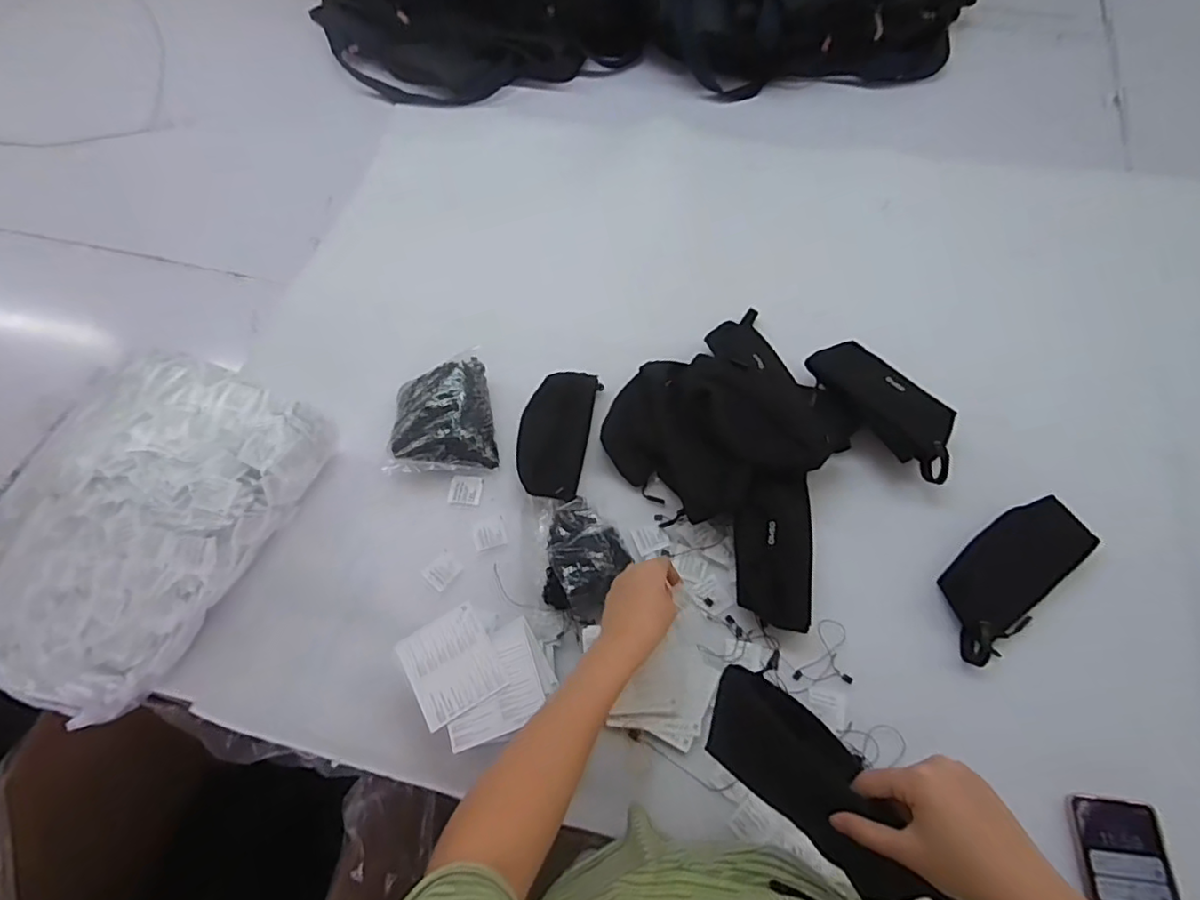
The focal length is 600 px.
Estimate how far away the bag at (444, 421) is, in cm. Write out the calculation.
Opposite edges: (460, 356), (460, 470)
True size ≈ 15.6 cm
Apparent size = 470 - 356 = 114 px
Distance from the camera = focal length × true size / apparent size = 600 × 15.6 / 114 = 82.1 cm
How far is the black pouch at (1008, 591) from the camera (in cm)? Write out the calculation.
Opposite edges: (1084, 525), (961, 657)
True size ≈ 20.7 cm
Apparent size = √((1084 - 961)² + (657 - 525)²) = 180 px
Distance from the camera = focal length × true size / apparent size = 600 × 20.7 / 180 = 69.0 cm
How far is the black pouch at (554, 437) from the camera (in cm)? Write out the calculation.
Opposite edges: (569, 371), (538, 497)
True size ≈ 17.3 cm
Apparent size = √((569 - 538)² + (497 - 371)²) = 130 px
Distance from the camera = focal length × true size / apparent size = 600 × 17.3 / 130 = 79.8 cm
